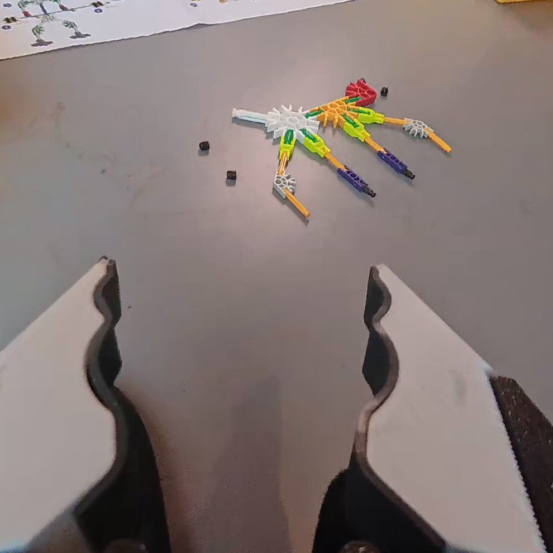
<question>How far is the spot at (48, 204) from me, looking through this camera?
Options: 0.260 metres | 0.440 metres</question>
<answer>0.260 metres</answer>
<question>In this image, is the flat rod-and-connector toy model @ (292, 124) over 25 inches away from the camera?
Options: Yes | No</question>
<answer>No</answer>
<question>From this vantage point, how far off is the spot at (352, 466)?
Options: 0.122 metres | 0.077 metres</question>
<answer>0.077 metres</answer>
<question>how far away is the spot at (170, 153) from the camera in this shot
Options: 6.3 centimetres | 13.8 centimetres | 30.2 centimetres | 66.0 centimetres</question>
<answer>30.2 centimetres</answer>
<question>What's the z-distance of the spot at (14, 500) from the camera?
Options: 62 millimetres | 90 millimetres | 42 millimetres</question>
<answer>62 millimetres</answer>
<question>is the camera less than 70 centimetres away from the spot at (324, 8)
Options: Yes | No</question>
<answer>Yes</answer>
